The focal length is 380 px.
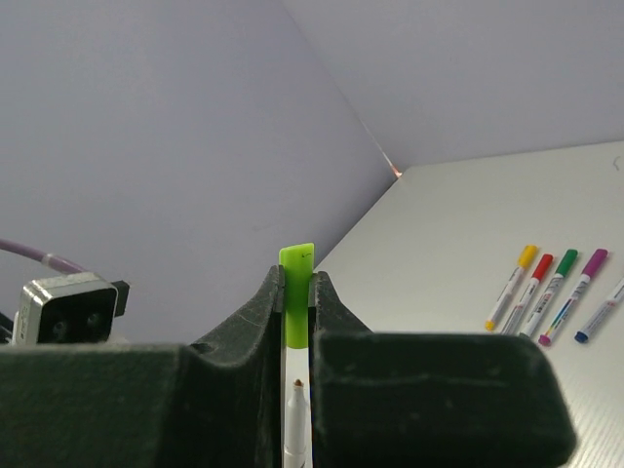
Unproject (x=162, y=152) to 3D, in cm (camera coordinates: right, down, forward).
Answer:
(-30.5, -15.3, 74.1)

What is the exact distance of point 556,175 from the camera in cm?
61.1

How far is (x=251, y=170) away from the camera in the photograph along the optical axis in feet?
2.734

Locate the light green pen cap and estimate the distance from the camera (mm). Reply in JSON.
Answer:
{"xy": [297, 304], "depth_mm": 138}

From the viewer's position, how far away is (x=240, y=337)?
8.3 cm

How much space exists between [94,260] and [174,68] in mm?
394

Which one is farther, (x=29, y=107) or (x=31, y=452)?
(x=29, y=107)

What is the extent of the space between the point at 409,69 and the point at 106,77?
1.871ft

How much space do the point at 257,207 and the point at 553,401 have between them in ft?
2.731

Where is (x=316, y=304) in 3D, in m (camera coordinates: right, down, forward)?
(-0.001, 0.020, 0.106)

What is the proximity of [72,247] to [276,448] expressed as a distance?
71.0cm

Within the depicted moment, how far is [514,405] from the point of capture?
3.0 cm

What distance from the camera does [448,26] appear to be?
637 millimetres

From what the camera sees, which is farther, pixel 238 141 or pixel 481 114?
pixel 238 141

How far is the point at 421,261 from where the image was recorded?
2.130 ft

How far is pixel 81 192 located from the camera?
0.675 metres

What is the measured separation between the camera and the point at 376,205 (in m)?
0.926

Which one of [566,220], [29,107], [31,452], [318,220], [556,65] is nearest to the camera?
[31,452]
